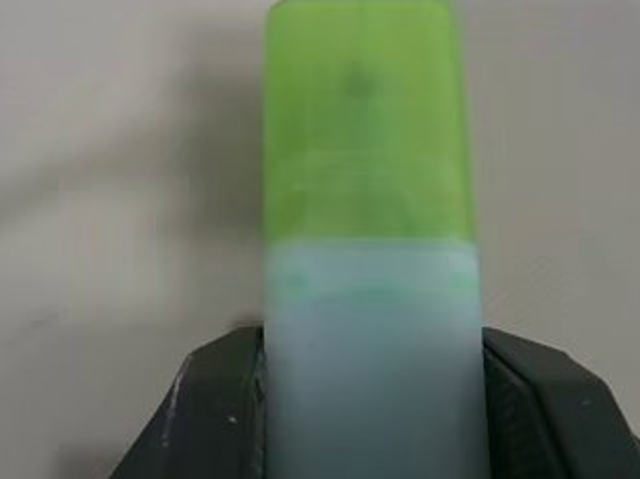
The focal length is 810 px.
The vector from the point at column 55, row 228 to the green highlighter near column 364, row 208 has a length of 5 cm.
The depth of the green highlighter near column 364, row 208 is 9 cm.
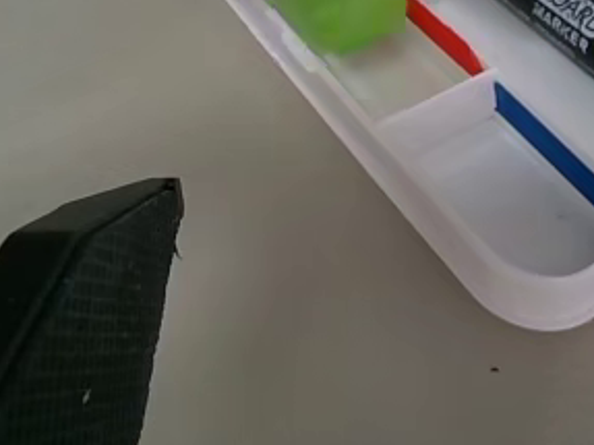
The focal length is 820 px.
The vector from the point at column 439, row 284 to the point at column 106, row 365 has a length of 12 cm.
The depth of the point at column 477, row 46 is 23 cm.
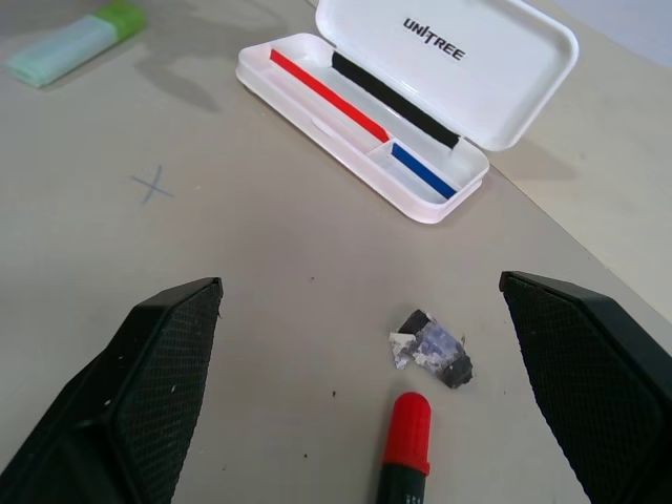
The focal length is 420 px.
The vector from the point at column 366, row 230 to the small crumpled scrap near column 434, row 351 has a length of 9 cm.
The depth of the small crumpled scrap near column 434, row 351 is 21 cm.
